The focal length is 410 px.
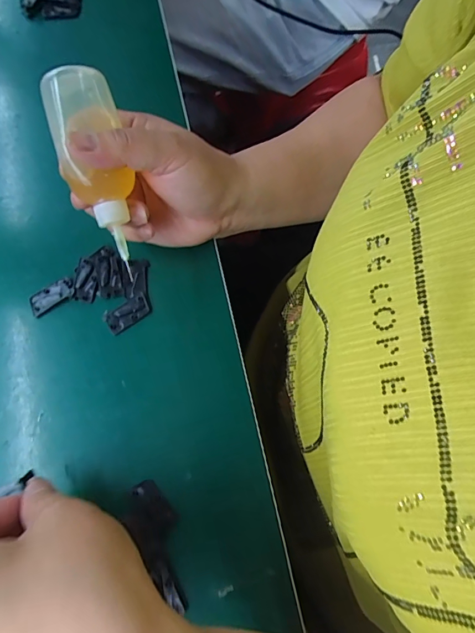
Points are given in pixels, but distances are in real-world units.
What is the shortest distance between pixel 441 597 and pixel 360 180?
0.199m

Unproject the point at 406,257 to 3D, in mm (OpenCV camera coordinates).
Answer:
(79, -28, 191)

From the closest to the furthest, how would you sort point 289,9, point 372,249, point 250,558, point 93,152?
point 372,249
point 93,152
point 250,558
point 289,9

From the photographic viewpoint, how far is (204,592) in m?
0.248

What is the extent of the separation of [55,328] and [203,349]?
111 mm

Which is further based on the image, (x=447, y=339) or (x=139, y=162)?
(x=139, y=162)

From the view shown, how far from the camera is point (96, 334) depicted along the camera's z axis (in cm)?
29.9

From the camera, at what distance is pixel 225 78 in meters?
0.618

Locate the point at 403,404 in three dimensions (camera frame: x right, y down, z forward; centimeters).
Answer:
(7.1, 3.8, 17.5)

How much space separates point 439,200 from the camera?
18.6cm

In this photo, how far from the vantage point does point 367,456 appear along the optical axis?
17.9 centimetres

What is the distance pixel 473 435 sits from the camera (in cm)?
15.1

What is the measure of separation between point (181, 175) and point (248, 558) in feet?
0.797

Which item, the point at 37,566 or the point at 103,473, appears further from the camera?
the point at 103,473

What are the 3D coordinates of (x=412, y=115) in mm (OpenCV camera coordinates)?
(89, -102, 208)

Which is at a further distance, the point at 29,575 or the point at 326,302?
the point at 326,302

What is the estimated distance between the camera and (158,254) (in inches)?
12.45

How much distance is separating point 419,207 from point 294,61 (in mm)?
562

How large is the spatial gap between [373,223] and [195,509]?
0.682ft

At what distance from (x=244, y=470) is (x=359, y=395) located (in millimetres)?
124

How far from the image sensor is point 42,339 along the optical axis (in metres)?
0.299

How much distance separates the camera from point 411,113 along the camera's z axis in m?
0.209

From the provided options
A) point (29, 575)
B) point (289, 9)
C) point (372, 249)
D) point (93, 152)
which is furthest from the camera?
point (289, 9)
